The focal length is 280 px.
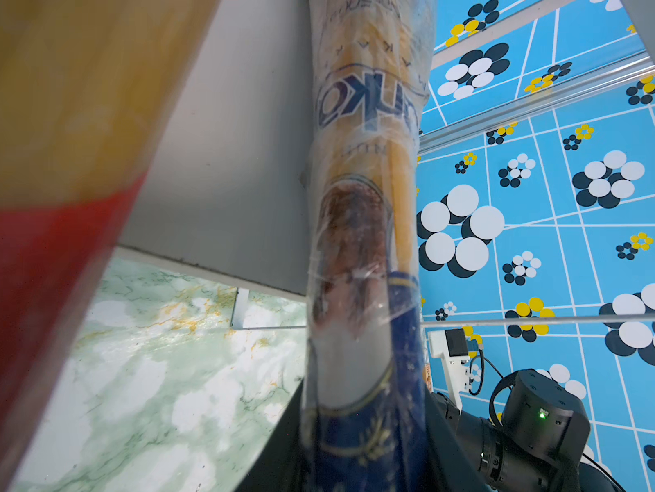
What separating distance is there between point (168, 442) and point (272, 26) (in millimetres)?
258

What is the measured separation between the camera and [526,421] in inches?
11.03

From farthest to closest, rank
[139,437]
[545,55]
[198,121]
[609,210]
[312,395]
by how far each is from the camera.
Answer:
[609,210] → [545,55] → [139,437] → [198,121] → [312,395]

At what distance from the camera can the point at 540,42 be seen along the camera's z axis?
412mm

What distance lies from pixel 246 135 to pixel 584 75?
0.728m

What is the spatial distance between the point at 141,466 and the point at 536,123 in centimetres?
80.0

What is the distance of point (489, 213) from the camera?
2.046 ft

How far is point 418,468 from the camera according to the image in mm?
61

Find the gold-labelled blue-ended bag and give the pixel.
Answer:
(359,213)

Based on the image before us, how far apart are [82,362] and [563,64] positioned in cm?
76.5

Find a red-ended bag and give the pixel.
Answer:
(36, 170)

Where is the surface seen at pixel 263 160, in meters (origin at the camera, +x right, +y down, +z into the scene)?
(-0.023, -0.031, 0.106)

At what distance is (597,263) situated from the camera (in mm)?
498

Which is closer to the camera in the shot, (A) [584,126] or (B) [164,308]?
(B) [164,308]

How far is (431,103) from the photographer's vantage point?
22.19 inches

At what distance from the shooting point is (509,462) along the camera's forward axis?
0.286 metres

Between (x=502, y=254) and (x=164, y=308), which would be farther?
(x=502, y=254)

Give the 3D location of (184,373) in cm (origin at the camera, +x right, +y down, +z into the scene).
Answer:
(-10.8, 9.1, 23.5)

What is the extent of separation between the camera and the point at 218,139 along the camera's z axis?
92 mm
